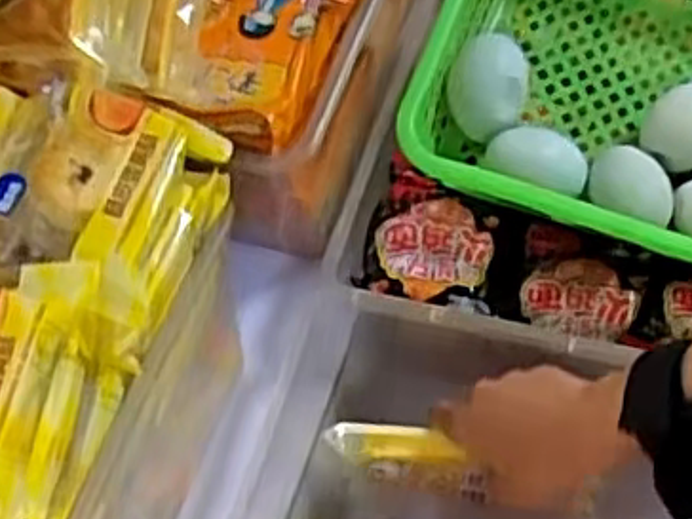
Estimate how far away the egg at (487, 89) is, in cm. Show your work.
Edges: (484, 32), (484, 146)
Actual size ≈ 6.7 cm
Apparent size = 146 - 32 = 114 px
Focal length ≈ 1070 px
Depth = focal length * actual size / apparent size = 1070 * 6.7 / 114 = 62.9 cm
